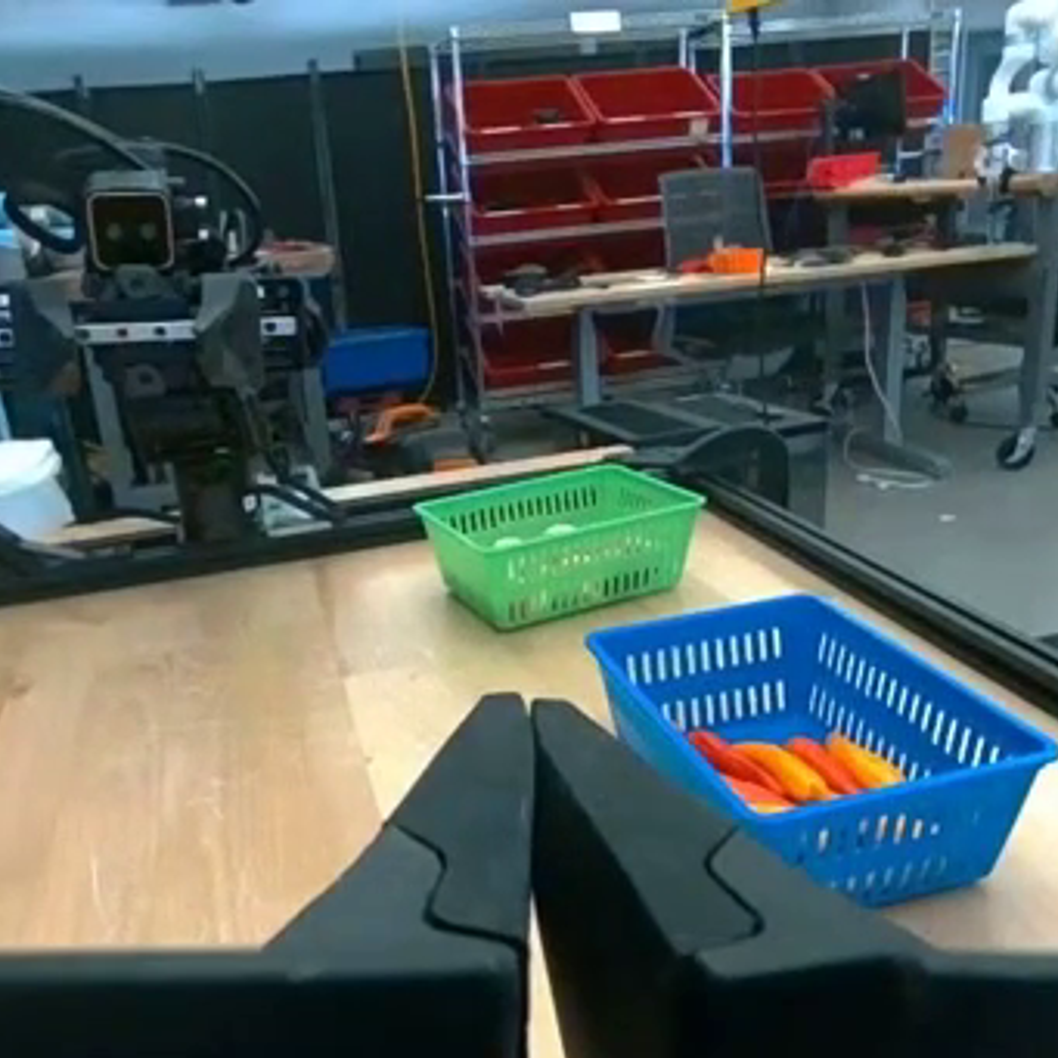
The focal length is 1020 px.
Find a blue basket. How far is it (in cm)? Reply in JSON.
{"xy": [777, 668], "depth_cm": 45.7}
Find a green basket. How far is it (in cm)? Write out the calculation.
Position in the image: (563, 544)
Opposite edges: (442, 571), (694, 518)
Size in pixels = √((694 - 442)² + (571 - 518)²) = 258 px
Physical size ≈ 15.5 cm
Distance from the camera = focal length × physical size / size in pixels = 1020 × 15.5 / 258 = 61.3 cm
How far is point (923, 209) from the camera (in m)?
3.588
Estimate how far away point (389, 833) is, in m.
0.074
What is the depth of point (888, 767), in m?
0.397
